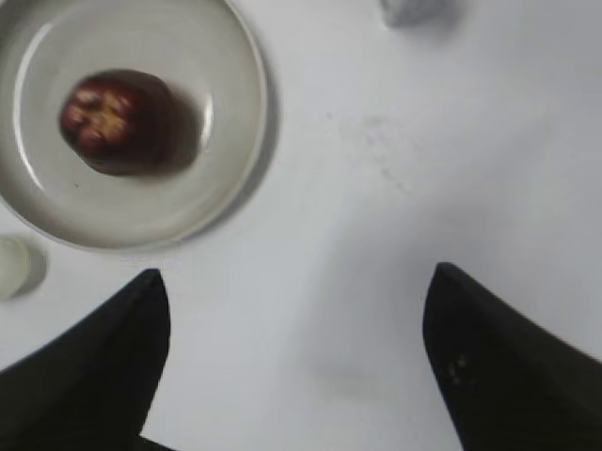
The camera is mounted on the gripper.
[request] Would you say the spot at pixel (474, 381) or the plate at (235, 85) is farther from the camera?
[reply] The plate at (235, 85)
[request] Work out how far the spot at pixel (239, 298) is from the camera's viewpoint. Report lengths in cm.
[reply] 33.7 cm
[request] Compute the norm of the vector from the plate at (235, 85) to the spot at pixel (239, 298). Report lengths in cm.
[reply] 15.3 cm
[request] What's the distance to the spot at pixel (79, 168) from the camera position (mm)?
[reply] 350 mm
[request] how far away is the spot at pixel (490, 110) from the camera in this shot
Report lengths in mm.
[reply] 311 mm
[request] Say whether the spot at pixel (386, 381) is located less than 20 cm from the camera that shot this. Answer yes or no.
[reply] No
